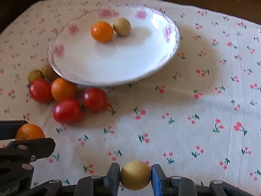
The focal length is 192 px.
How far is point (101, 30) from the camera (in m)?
0.253
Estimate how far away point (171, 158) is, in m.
0.196
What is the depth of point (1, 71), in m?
0.267
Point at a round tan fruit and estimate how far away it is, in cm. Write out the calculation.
Position in the image: (135, 175)
Edges: (135, 160), (135, 190)
Apparent size = 190 − 160 = 30 px
Actual size ≈ 2.2 cm
Distance from the camera = focal length × actual size ÷ apparent size = 192 × 2.2 ÷ 30 = 14.1 cm
